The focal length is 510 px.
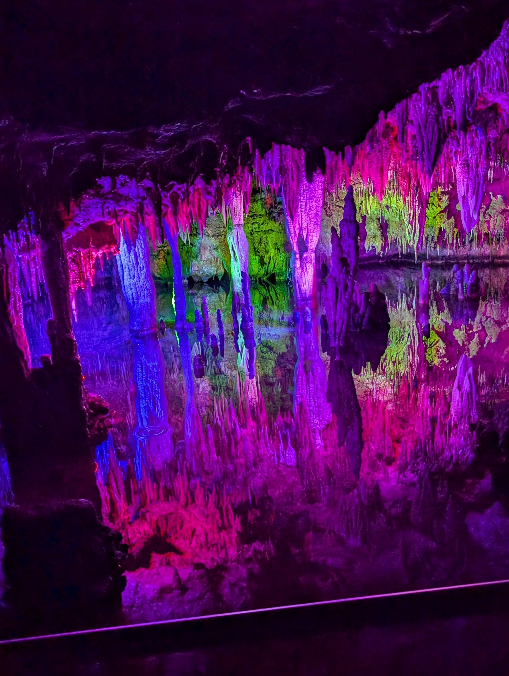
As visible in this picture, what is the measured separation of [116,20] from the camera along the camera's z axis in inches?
58.1

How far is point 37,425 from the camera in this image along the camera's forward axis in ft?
7.25

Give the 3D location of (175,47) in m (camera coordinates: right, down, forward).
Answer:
(-0.22, -0.81, 1.52)

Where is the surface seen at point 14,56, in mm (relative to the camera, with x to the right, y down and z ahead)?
(-641, -752, 1485)

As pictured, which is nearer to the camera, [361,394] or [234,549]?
[234,549]

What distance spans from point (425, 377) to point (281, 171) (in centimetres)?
152

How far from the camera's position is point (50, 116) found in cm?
157

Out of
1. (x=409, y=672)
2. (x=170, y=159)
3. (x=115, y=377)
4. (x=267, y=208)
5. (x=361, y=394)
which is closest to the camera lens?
(x=409, y=672)

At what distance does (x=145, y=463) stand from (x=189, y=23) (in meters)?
1.60

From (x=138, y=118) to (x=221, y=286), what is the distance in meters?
8.80

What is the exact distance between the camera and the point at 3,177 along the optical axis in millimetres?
1715

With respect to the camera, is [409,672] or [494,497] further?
[494,497]

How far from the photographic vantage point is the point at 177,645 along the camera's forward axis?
1.16 meters

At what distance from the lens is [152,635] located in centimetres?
118

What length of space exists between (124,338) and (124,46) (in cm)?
477

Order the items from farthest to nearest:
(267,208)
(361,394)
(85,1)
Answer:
1. (267,208)
2. (361,394)
3. (85,1)

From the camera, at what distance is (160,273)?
316 inches

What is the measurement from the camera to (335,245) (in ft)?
18.6

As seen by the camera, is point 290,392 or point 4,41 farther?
point 290,392

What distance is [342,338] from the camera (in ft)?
17.2

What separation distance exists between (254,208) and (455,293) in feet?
11.1

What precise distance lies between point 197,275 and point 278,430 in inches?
310

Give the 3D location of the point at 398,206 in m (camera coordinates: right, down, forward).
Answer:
(2.40, -2.15, 8.54)
